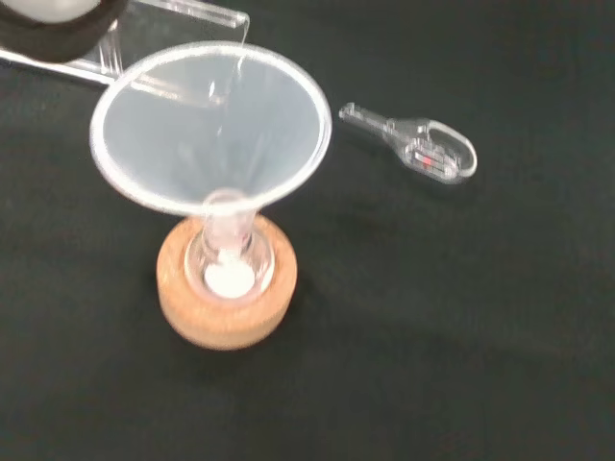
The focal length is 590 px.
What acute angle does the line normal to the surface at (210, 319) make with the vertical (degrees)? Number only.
2
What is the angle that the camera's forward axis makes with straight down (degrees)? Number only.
32
